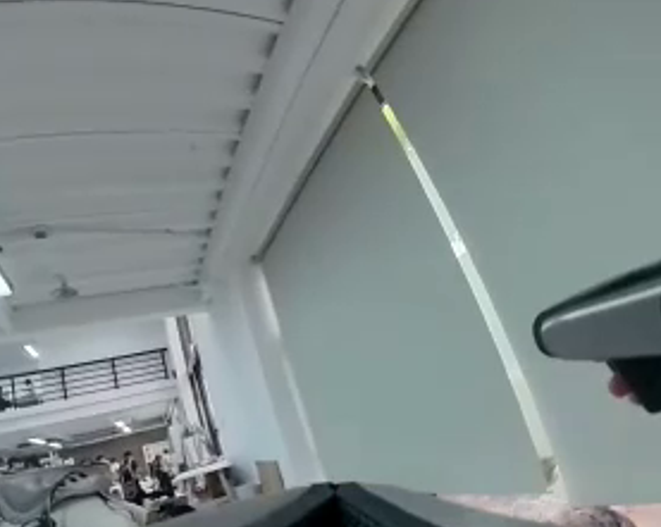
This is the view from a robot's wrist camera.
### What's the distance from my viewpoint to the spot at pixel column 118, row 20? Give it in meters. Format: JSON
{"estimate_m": 1.271}

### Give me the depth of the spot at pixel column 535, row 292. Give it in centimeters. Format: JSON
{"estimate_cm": 105.3}

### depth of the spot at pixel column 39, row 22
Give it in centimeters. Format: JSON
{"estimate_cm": 110.4}

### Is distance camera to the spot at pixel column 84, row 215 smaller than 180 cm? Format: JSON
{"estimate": false}

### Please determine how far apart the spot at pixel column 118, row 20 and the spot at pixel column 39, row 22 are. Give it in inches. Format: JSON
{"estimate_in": 13.0}

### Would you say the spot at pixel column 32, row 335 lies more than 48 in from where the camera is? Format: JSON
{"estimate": true}

